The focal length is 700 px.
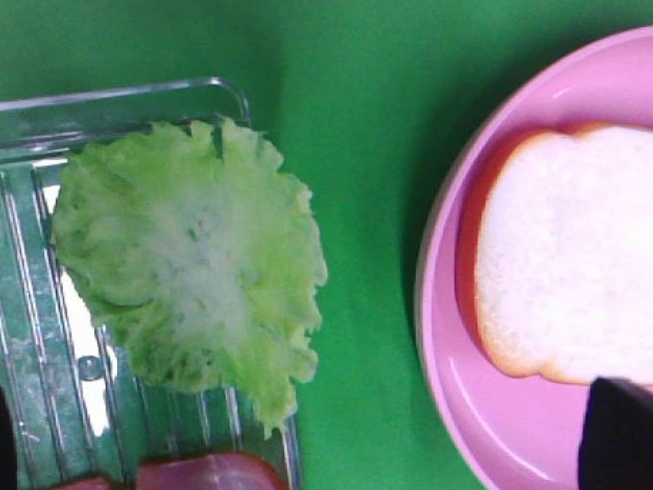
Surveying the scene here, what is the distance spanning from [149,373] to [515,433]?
0.152 metres

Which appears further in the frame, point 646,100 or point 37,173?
point 646,100

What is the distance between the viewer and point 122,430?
0.877 ft

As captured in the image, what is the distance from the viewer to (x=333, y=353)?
0.285 metres

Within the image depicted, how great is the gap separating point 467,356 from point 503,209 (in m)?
0.063

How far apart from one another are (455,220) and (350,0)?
0.092 m

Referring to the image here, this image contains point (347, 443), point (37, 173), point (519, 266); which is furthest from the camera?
point (347, 443)

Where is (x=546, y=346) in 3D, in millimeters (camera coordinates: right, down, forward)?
(84, 39, 276)

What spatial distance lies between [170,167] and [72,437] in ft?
0.391

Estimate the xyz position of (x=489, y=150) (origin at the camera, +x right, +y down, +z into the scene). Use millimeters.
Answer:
(61, -35, 268)

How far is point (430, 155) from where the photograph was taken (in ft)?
0.928

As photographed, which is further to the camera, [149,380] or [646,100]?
[646,100]

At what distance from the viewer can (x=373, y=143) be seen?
27.7 centimetres

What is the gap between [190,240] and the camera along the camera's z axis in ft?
0.774

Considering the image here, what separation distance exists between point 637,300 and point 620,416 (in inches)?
7.36

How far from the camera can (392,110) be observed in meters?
0.277

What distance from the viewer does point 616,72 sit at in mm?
281

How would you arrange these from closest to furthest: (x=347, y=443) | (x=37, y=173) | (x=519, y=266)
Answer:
1. (x=37, y=173)
2. (x=519, y=266)
3. (x=347, y=443)

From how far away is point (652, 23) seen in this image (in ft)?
0.977

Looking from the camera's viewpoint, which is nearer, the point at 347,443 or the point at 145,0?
the point at 145,0

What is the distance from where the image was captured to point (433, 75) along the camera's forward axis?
279 millimetres

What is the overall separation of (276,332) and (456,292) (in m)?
0.096

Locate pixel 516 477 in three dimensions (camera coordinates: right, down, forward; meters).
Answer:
(0.076, 0.093, 0.288)
